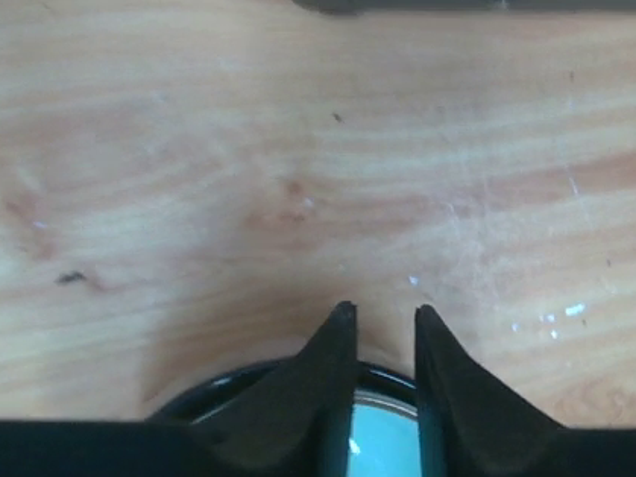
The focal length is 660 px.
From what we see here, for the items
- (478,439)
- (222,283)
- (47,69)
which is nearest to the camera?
(478,439)

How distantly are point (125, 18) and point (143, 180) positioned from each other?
0.053 meters

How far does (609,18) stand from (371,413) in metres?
0.168

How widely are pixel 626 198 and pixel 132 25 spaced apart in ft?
0.636

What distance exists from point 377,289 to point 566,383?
0.309 feet

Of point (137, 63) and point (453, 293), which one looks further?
point (453, 293)

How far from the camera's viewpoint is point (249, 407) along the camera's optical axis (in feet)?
0.290

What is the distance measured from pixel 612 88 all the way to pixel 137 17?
0.568 ft

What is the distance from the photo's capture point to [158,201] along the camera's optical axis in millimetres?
237

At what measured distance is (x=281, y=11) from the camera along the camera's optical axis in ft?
0.736

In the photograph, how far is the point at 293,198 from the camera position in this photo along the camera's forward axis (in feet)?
0.788

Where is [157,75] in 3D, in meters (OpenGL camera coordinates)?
(-0.053, 0.055, -0.226)

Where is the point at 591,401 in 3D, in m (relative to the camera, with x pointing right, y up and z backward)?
(0.118, -0.071, -0.272)

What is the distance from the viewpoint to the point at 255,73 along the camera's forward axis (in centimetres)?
22.9

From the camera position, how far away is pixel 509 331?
0.261 m

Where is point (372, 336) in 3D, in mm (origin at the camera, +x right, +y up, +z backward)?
(22, -38, -256)

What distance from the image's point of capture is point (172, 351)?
0.251 meters

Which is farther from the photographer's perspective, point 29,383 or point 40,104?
point 29,383

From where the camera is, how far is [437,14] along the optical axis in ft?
0.749

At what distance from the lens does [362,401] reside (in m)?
0.180

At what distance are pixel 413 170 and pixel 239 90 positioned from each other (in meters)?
0.069

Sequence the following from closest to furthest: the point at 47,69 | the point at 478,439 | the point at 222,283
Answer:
the point at 478,439 → the point at 47,69 → the point at 222,283
